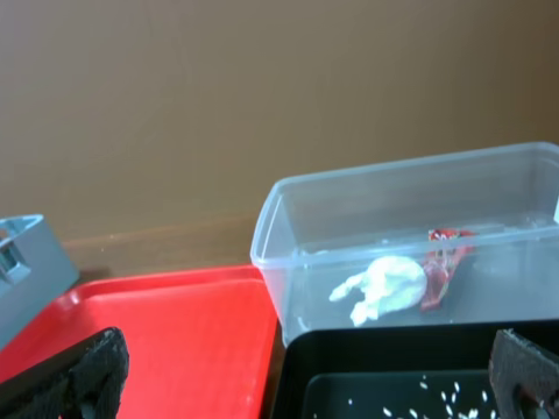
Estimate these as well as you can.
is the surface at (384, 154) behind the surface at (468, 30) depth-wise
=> yes
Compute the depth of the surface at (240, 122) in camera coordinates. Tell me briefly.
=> Approximately 586 millimeters.
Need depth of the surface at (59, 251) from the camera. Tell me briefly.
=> That's 543 millimeters.
